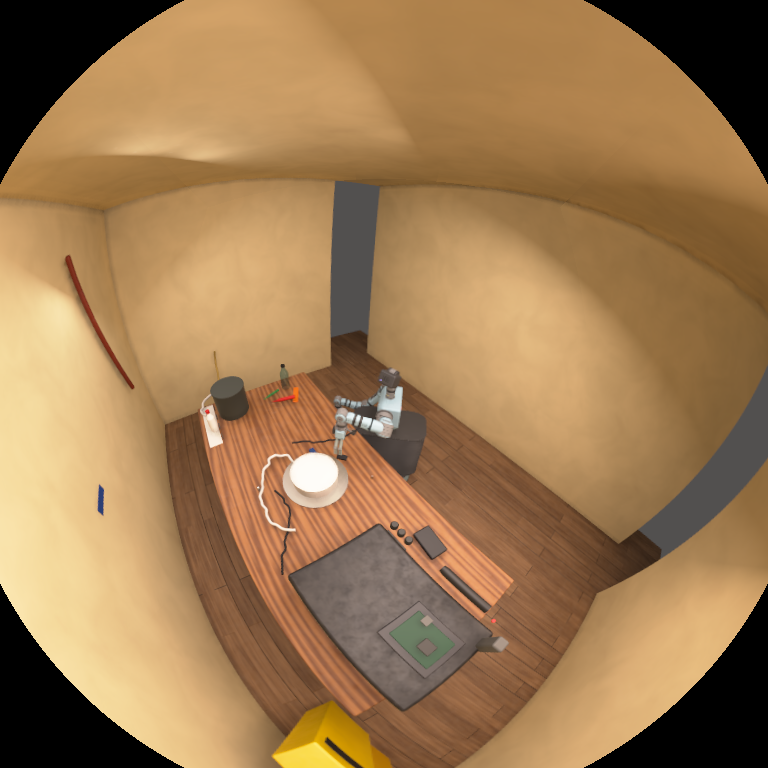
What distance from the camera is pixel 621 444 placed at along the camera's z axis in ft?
5.033

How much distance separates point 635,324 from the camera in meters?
1.248

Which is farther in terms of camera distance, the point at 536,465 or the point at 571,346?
the point at 536,465

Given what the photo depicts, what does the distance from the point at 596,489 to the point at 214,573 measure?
3.418 m

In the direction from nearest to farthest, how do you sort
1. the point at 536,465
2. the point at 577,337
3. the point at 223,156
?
the point at 223,156 < the point at 577,337 < the point at 536,465

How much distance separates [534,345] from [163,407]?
13.257 feet

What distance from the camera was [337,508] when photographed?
1257 millimetres

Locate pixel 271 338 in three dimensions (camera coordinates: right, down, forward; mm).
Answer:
(-1377, -557, 2961)

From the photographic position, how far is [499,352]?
2354 millimetres

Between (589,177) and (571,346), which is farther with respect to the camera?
(571,346)

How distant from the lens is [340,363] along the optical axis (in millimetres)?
3880

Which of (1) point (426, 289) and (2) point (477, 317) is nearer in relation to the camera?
(2) point (477, 317)

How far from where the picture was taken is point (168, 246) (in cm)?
163.3

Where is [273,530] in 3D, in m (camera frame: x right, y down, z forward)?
(-0.559, 0.741, 1.094)

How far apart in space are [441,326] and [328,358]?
1.718 meters

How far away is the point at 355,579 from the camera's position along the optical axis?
0.781m

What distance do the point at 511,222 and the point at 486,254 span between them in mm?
405

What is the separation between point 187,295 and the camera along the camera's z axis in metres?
2.024

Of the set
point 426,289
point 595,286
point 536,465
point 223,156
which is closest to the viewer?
point 223,156

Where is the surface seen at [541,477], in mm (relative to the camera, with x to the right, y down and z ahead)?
(1677, 996, 2307)

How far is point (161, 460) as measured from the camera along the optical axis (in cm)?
187.8

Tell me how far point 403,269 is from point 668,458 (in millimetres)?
3441

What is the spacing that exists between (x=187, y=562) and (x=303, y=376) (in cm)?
194.7
